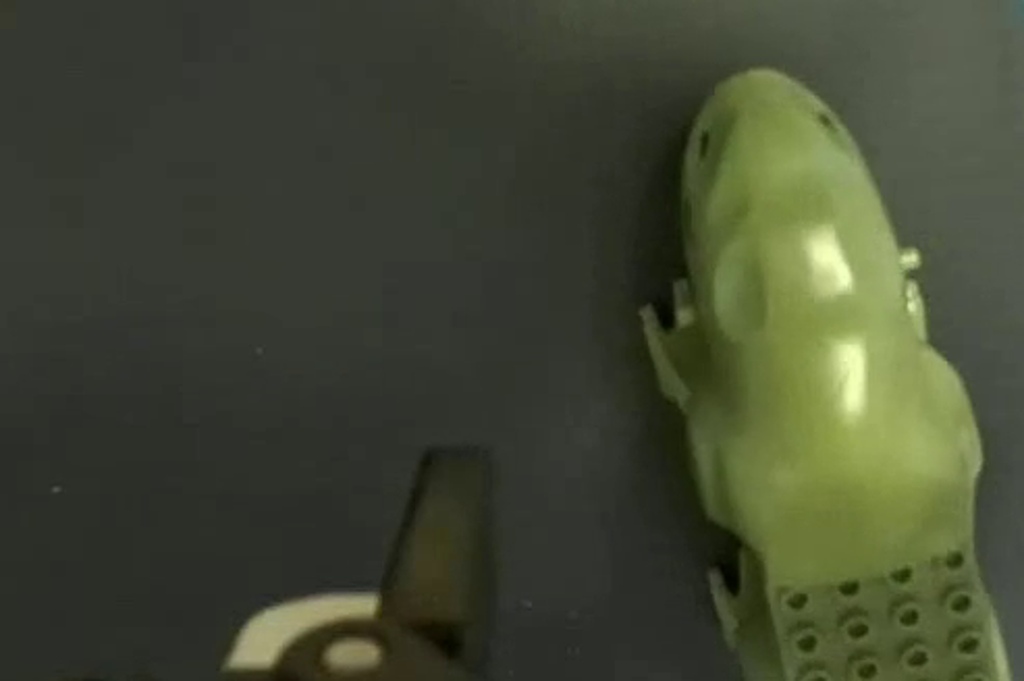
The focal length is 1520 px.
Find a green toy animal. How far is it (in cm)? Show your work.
Position in the image: (804, 370)
Endpoints: (699, 490), (972, 419)
Apparent span = √((972 - 699)² + (490 - 419)²) = 282 px
Physical span ≈ 4.6 cm
Depth = focal length · physical span / apparent span = 1520 · 4.6 / 282 = 24.8 cm
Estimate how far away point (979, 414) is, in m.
0.28
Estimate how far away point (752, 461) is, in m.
0.24
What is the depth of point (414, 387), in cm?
26.4
